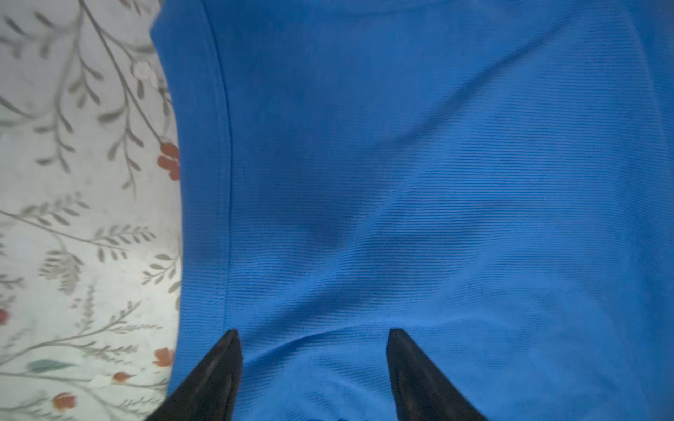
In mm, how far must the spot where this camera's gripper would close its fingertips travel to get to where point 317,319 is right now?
45

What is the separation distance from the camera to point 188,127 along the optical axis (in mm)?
114

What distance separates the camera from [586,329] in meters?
0.162

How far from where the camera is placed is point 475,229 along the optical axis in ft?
0.450

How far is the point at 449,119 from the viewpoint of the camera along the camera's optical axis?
0.410 ft

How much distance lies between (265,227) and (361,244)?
2.14 inches

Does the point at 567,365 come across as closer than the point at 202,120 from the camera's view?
No

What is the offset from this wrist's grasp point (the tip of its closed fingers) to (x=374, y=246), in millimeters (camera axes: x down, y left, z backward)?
(-30, -33, -41)

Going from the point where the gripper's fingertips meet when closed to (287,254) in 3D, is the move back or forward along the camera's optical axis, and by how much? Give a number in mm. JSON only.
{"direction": "forward", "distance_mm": 35}

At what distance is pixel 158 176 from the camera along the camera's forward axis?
0.385 ft

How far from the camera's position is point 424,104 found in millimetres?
123

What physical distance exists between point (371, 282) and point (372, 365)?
0.057 meters

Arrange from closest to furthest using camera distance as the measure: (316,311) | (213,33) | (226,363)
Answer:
(226,363) → (213,33) → (316,311)

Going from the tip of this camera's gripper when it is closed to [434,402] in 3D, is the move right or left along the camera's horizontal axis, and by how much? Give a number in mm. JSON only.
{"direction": "right", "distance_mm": 31}

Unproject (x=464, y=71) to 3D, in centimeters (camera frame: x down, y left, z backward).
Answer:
(-6.6, -7.6, -12.1)

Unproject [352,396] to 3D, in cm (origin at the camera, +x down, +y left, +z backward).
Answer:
(11.6, -2.3, -15.6)

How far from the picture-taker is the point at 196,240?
124 mm

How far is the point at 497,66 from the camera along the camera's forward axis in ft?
0.399

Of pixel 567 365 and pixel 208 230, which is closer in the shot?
pixel 208 230

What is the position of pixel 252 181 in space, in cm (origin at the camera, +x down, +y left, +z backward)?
(-1.3, 3.4, -12.3)

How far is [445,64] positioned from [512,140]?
54 millimetres

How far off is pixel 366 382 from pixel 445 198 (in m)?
0.121

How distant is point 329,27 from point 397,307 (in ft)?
0.476

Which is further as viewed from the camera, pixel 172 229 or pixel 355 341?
pixel 355 341

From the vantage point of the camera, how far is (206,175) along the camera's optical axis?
0.120 m

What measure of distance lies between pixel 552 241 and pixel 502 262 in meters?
0.032

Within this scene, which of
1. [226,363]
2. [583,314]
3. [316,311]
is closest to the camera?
[226,363]
